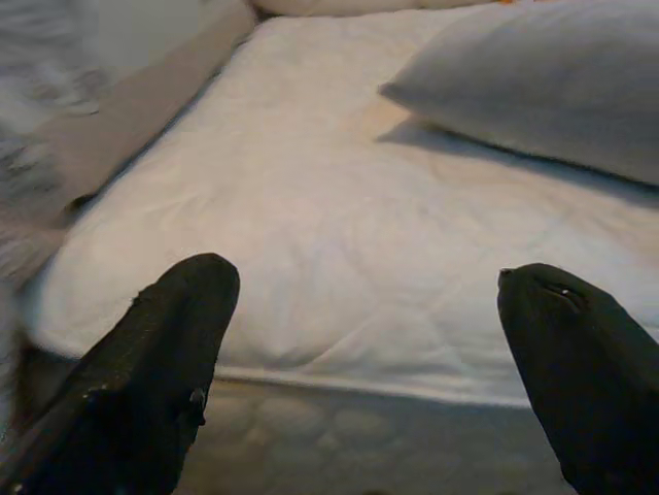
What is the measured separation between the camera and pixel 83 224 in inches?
17.51

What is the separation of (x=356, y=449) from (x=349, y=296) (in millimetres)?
123

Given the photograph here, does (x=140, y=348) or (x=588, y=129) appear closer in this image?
(x=140, y=348)

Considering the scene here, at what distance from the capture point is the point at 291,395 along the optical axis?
334 millimetres

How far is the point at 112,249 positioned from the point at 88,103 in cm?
16.9

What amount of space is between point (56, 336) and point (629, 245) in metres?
0.496

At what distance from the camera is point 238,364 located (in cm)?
33.6

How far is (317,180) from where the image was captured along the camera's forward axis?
48.3 centimetres

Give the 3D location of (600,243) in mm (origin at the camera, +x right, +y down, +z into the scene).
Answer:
(239, -3, 375)

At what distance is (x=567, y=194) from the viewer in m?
0.419

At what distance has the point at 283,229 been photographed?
419 millimetres

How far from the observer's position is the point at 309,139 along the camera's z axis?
571mm

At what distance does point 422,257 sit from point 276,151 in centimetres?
27.0

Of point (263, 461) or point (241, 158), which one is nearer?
point (263, 461)

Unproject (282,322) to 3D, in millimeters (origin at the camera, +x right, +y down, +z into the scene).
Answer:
(-42, 61, 347)

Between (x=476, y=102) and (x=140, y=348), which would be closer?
(x=140, y=348)

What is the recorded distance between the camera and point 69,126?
42.8 cm

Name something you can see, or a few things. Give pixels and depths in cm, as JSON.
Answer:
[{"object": "pillow", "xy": [534, 81], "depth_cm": 39.0}]
